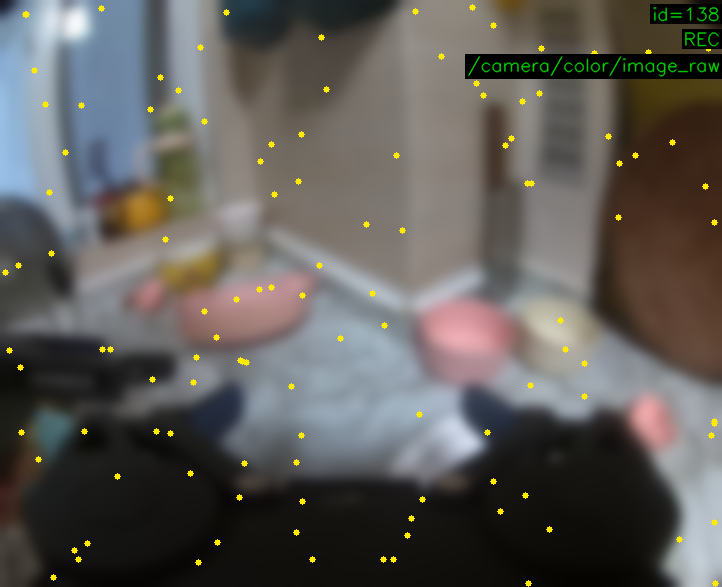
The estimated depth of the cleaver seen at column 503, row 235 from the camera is 44.5 cm.
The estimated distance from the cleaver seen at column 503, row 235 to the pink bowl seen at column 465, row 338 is 16.5 cm.
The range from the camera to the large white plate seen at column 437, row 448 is 28.2 cm.
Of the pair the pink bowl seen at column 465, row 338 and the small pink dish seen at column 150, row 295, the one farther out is the small pink dish.
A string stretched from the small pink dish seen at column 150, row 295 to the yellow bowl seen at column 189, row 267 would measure 9.8 cm.
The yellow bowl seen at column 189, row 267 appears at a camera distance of 54.6 cm.
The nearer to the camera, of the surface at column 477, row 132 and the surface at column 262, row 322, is the surface at column 477, row 132.
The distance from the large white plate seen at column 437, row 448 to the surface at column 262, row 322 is 31.2 cm.
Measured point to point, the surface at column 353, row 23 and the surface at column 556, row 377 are 48.6 cm apart.
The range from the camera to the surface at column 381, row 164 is 35.4 cm.
